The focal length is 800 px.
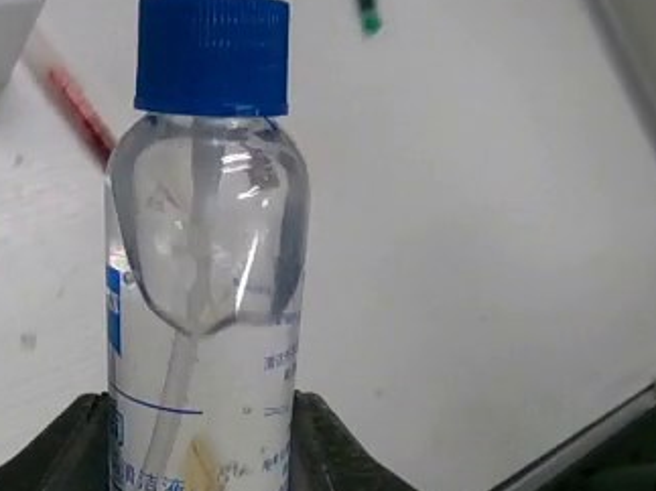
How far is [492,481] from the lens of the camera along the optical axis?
43.1 cm

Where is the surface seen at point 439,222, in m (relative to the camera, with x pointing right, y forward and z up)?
(0.063, 0.472, 0.013)

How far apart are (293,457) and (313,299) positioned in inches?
10.88

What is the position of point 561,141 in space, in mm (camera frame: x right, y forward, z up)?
(153, 555, 68)

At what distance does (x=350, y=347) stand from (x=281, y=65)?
0.30 m

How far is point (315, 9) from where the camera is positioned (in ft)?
1.56

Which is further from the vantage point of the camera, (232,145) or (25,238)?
(25,238)

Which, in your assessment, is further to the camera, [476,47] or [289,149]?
[476,47]

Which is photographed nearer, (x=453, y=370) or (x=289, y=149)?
(x=289, y=149)

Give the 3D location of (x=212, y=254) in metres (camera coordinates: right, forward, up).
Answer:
(-0.018, 0.120, -0.001)

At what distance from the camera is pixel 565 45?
59.1 centimetres

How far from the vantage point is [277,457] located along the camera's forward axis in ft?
0.43

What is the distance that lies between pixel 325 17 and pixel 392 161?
0.09 meters

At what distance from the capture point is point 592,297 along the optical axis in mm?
521

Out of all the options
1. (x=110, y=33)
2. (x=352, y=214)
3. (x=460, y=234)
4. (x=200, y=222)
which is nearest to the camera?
(x=200, y=222)

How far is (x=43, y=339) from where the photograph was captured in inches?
12.87

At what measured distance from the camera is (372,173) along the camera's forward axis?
1.498ft

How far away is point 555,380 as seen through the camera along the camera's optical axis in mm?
481

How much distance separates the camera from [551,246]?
0.52 metres

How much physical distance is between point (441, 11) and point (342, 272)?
0.21 meters

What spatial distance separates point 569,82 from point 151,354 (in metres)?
0.51

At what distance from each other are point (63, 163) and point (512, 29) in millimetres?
337

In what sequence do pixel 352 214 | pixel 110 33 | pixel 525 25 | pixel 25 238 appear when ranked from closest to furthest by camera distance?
pixel 25 238 → pixel 110 33 → pixel 352 214 → pixel 525 25
